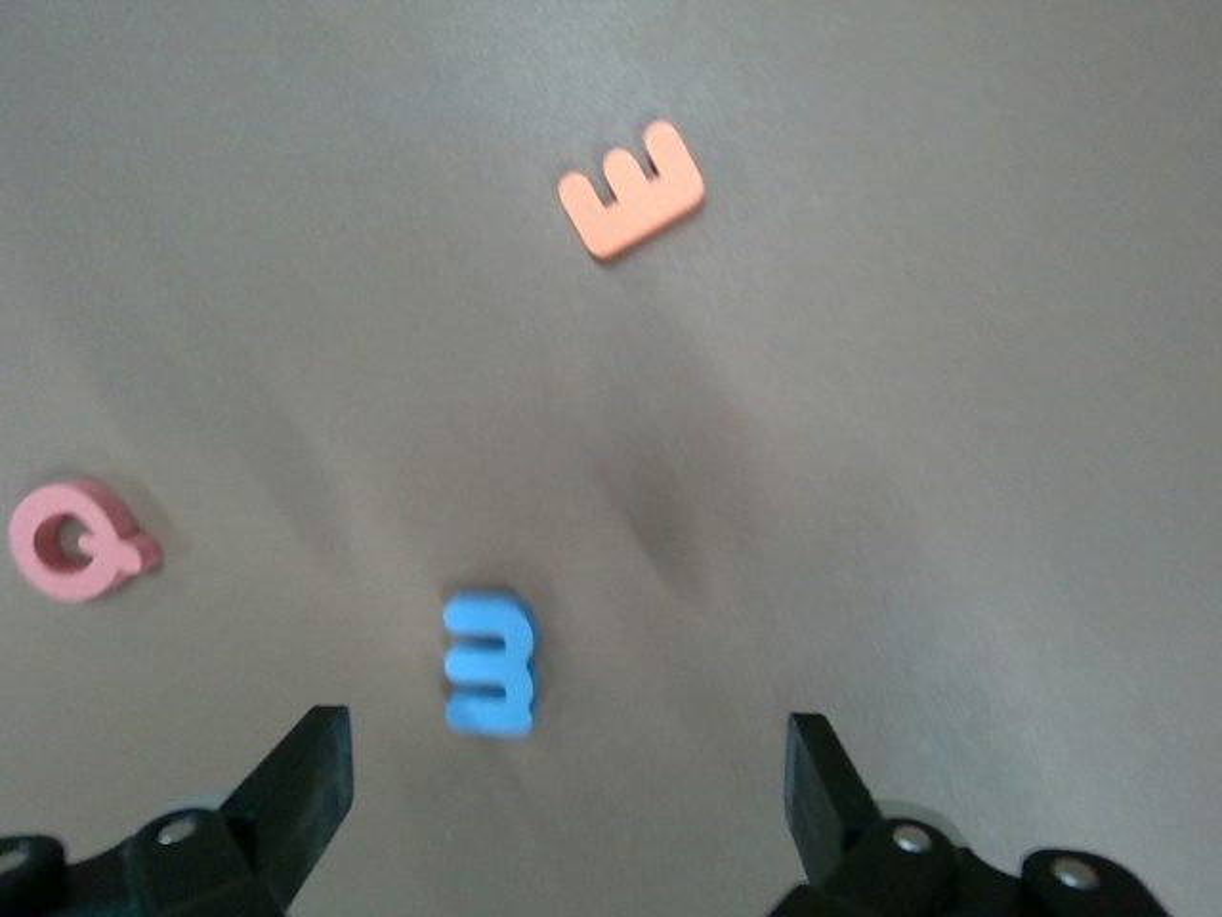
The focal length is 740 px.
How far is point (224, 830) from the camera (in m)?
0.105
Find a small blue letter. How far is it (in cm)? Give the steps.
Position in the image: (489, 677)
Edges: (488, 593), (488, 734)
Apparent size = 734 − 593 = 141 px
True size ≈ 3.9 cm
Depth = focal length × true size ÷ apparent size = 740 × 3.9 ÷ 141 = 20.5 cm
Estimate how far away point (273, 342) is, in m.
0.196
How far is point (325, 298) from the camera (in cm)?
19.3
